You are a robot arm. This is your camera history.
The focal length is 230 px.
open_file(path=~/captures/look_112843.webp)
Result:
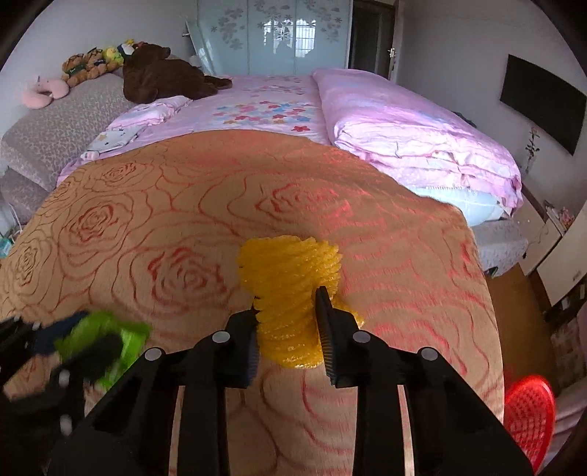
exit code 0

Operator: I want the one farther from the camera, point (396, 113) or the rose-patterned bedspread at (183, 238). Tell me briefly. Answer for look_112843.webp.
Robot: Point (396, 113), it's more distant.
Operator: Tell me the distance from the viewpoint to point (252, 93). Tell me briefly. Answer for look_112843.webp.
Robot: Estimated at 107.7 cm.
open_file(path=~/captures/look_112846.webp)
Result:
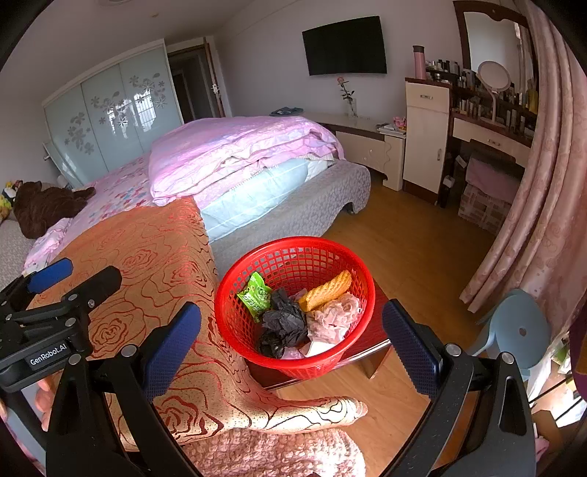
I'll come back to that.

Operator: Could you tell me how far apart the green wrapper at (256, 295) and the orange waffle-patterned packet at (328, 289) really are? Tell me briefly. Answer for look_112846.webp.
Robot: My estimate is 10.9 cm.
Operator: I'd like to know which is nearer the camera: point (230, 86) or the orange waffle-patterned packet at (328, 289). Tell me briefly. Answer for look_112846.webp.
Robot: Looks like the orange waffle-patterned packet at (328, 289).
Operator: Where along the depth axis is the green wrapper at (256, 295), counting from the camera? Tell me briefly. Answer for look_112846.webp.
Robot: About 33.4 cm.
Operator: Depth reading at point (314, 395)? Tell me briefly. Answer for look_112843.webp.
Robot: I'd say 9.8 cm.
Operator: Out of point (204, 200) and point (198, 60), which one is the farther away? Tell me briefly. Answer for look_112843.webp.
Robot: Point (198, 60), by depth.
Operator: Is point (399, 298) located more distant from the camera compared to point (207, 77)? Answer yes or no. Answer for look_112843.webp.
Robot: No.
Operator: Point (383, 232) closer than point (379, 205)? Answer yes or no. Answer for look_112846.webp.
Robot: Yes.
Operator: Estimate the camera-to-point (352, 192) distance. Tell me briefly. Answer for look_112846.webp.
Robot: About 113.9 cm.
